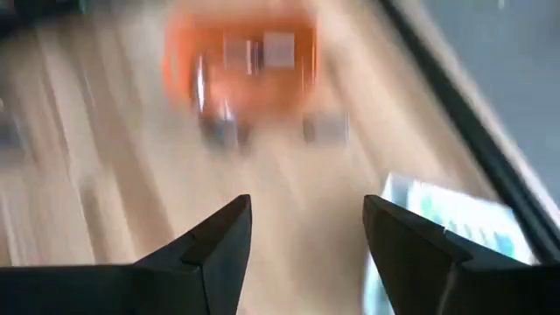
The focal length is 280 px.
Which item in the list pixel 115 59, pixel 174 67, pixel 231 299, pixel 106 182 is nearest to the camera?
pixel 231 299

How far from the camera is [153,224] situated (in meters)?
0.303

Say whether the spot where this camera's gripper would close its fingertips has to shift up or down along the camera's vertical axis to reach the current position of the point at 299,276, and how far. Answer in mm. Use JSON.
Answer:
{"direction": "down", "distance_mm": 98}

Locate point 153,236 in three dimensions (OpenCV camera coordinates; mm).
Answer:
(-140, 83, 300)

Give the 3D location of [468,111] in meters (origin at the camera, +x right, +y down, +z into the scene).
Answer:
(0.196, -0.050, 0.302)

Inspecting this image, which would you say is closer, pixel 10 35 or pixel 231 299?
pixel 231 299

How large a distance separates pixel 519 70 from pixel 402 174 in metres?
0.176

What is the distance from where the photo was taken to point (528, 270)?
43 mm

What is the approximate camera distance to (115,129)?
13.13 inches

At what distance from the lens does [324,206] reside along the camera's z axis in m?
0.293

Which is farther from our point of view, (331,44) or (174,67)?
(331,44)

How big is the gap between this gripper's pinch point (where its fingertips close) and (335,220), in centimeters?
19.0

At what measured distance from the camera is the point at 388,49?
1.077 feet

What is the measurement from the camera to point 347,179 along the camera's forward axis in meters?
0.298

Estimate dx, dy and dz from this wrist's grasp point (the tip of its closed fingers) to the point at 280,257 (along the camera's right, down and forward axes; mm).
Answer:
(-15, 81, 176)

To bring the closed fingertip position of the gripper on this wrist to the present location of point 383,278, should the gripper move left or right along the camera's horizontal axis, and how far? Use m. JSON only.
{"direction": "right", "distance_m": 0.021}

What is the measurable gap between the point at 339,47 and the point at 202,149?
197 millimetres

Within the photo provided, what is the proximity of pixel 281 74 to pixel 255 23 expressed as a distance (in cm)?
6.2

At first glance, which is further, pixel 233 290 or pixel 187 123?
pixel 187 123

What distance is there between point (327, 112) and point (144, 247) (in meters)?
0.244

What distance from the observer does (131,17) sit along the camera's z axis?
37.0 centimetres

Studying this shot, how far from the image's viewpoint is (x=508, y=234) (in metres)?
0.255

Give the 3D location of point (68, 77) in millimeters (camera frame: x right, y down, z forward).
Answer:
(-274, -103, 357)

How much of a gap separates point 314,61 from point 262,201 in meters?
0.171

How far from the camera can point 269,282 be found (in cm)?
28.0

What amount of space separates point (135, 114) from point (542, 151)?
1.457 feet

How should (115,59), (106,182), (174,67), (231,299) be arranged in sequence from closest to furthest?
(231,299) < (174,67) < (106,182) < (115,59)
